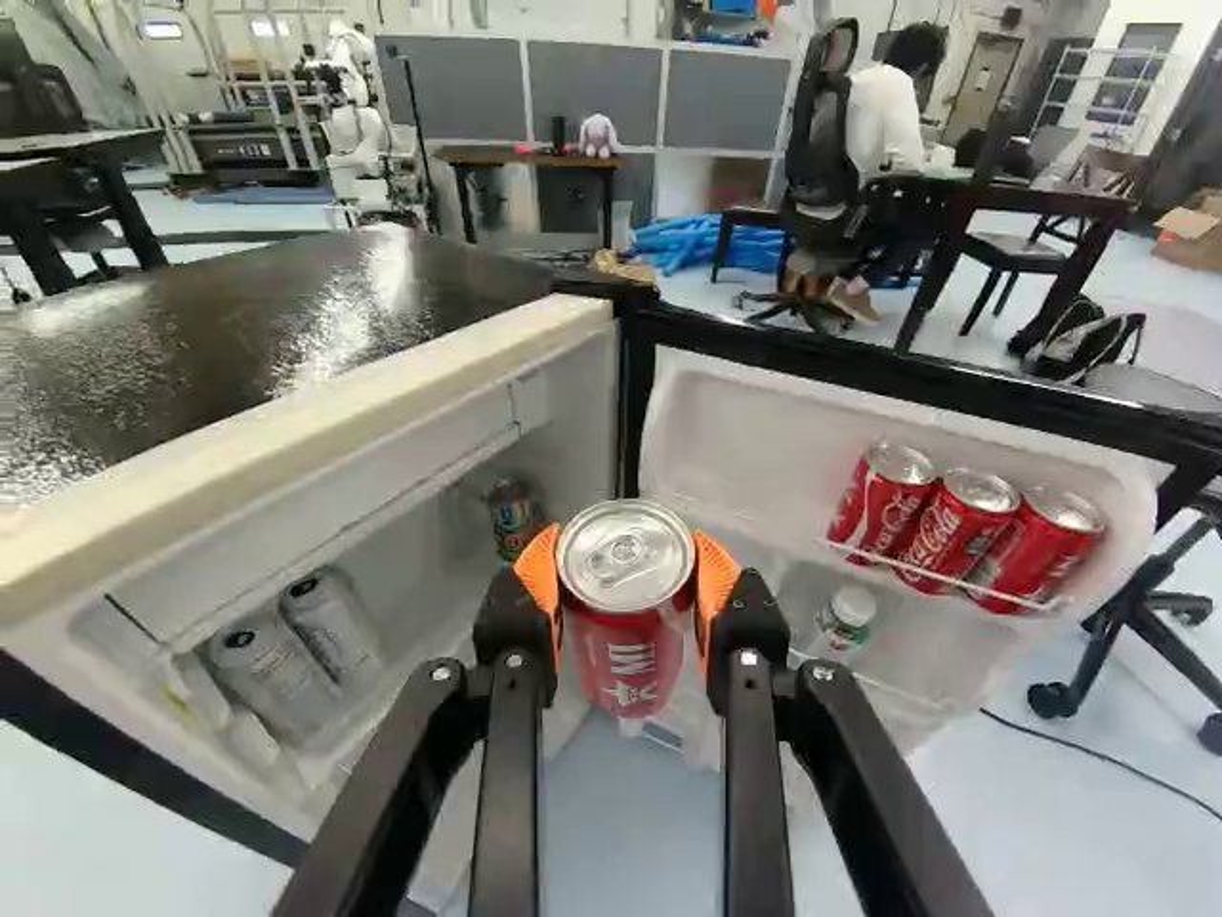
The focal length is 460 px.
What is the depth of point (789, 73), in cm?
292.2
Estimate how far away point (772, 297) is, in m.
2.550
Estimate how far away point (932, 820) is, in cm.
8.8
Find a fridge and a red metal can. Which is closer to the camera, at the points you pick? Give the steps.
Fridge: pixel (608, 392), depth ≈ 48.2 cm
Red metal can: pixel (888, 488), depth ≈ 35.8 cm
Comparison: 35.8 < 48.2
Closer to the camera: red metal can
